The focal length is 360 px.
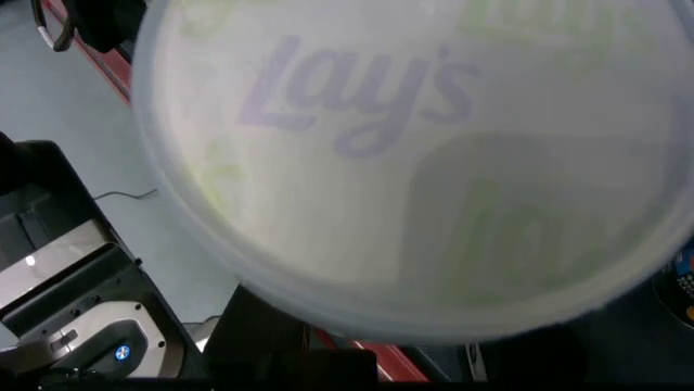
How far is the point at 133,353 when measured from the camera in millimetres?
411

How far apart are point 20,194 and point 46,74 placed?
5.726 feet

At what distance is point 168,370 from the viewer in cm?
39.7

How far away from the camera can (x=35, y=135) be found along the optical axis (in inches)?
62.64

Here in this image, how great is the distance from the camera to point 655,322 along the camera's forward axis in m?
0.260

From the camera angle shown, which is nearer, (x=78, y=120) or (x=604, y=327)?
(x=604, y=327)

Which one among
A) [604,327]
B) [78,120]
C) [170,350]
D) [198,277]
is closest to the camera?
[604,327]

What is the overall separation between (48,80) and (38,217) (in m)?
1.739

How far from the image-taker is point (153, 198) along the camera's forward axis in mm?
1406

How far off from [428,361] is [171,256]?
125.4 cm

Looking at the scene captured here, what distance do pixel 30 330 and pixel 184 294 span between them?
0.860m

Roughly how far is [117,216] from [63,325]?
1126 millimetres

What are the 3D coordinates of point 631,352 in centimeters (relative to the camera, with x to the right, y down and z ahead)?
(20.6, 11.3, 25.4)

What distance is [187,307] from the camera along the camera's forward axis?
48.01 inches

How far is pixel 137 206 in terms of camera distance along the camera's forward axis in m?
1.406

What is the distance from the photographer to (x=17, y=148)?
1.652ft

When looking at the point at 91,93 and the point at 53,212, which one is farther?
the point at 91,93

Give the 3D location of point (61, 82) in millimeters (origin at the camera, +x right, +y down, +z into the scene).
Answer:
(-1401, -557, 1732)

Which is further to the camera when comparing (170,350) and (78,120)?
(78,120)

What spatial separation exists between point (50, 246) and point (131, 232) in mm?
1003

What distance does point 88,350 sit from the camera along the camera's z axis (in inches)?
16.24

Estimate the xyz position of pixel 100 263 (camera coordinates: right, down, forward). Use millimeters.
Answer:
(-326, 90, 468)

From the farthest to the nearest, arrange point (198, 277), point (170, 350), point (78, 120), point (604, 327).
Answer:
point (78, 120) → point (198, 277) → point (170, 350) → point (604, 327)
